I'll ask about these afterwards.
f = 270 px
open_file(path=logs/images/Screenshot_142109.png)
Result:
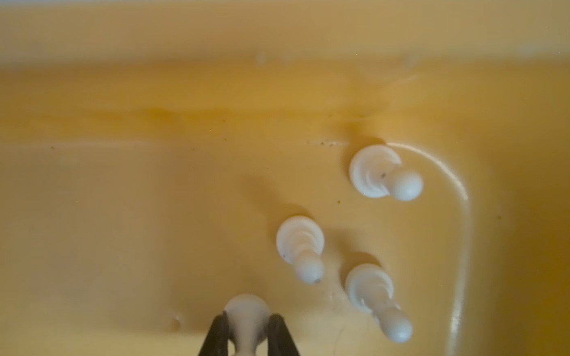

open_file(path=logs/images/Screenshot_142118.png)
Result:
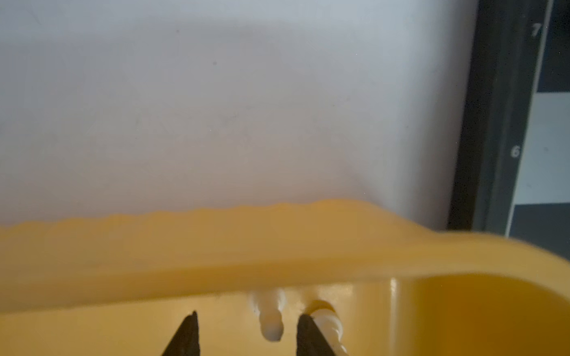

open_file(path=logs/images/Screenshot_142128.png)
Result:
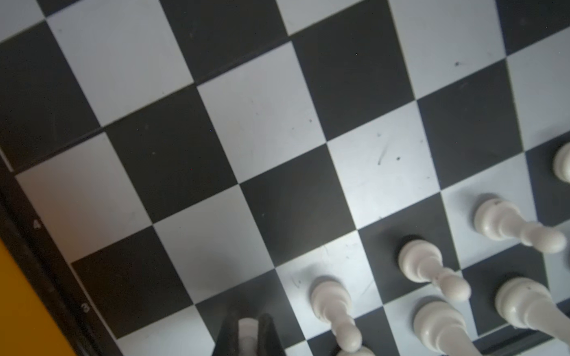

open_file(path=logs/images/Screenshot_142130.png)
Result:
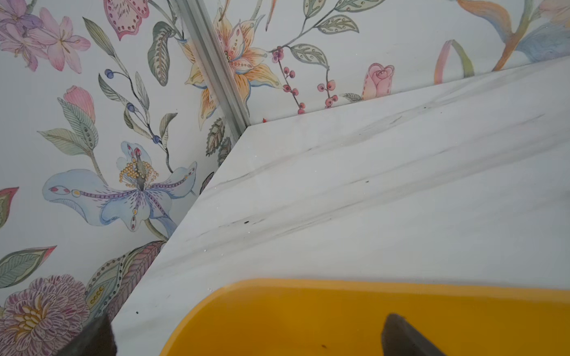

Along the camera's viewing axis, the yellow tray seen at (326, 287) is 15.0 centimeters out.
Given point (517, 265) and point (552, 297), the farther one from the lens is point (517, 265).
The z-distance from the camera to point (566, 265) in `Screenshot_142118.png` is 5.8 centimeters.
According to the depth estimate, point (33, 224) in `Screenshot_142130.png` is 25.2 centimeters from the camera.
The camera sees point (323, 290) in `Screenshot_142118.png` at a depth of 12.1 centimeters.
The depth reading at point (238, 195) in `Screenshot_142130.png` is 37.1 centimeters.
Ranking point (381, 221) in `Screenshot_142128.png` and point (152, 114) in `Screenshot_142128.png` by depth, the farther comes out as point (381, 221) in `Screenshot_142128.png`.
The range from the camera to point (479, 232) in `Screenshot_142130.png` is 22.9 centimeters.
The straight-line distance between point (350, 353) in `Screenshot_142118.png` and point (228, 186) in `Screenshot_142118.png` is 9.1 centimeters.
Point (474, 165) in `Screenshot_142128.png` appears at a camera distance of 11.8 centimeters.
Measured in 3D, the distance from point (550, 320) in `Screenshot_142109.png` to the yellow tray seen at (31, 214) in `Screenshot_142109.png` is 16.6 centimeters.
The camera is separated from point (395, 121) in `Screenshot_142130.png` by 39.1 centimeters.
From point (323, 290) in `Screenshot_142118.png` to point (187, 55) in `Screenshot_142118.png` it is 10.4 centimeters.
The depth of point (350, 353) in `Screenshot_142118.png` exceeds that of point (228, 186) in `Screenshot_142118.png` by 2.2 centimeters.
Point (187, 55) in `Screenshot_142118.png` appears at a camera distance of 9.6 centimeters.
